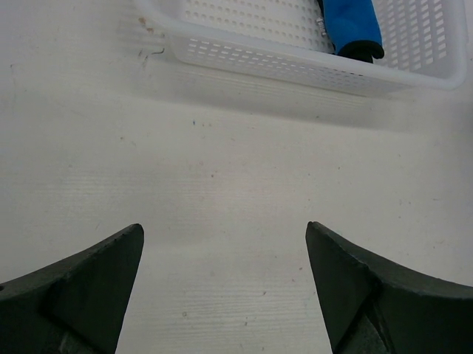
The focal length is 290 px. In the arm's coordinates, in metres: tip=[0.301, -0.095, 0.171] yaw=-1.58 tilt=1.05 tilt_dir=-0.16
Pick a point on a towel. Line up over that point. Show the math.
Towel: at (352, 26)
Going straight down, the gripper lands at: (192, 231)
Offset right in the image ≈ 0.174 m
Offset up in the image ≈ 0.241 m
Image right, in the arm's axes = (cos(yaw), sin(yaw)) = (cos(-1.58), sin(-1.58)) = (-0.009, -1.000)
Image up, in the arm's axes = (-sin(yaw), cos(yaw)) = (1.000, -0.009)
Move = offset right * image right + offset up * image up = 0.174 * (-0.009, -1.000) + 0.241 * (1.000, -0.009) = (0.239, -0.176) m
Goal = tip + move = (0.301, -0.095) + (0.239, -0.176) = (0.540, -0.271) m
Distance to move = sqrt(0.239^2 + (-0.176)^2) = 0.297 m
Lined up before the move (within 0.02 m)? 0.297 >= 0.02, so no
